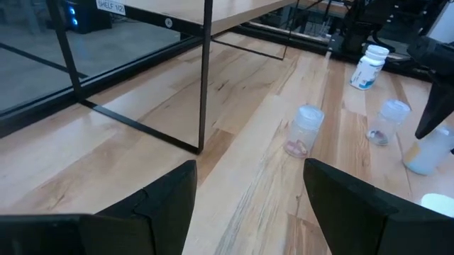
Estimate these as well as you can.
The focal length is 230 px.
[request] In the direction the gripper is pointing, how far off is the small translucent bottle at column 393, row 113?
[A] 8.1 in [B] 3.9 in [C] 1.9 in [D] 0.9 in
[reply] A
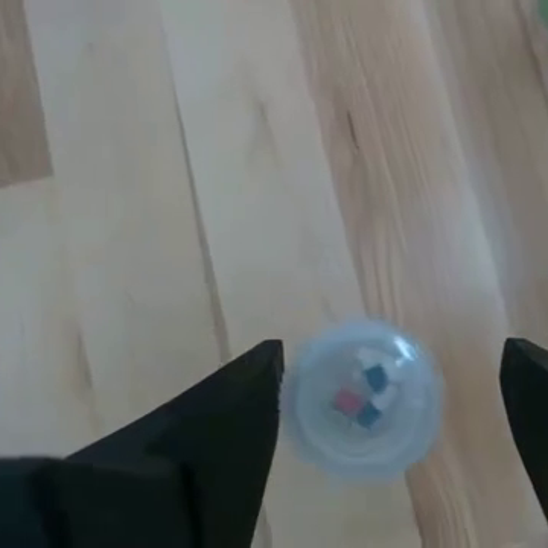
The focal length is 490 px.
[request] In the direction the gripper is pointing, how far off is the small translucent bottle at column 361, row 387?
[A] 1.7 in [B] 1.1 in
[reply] B
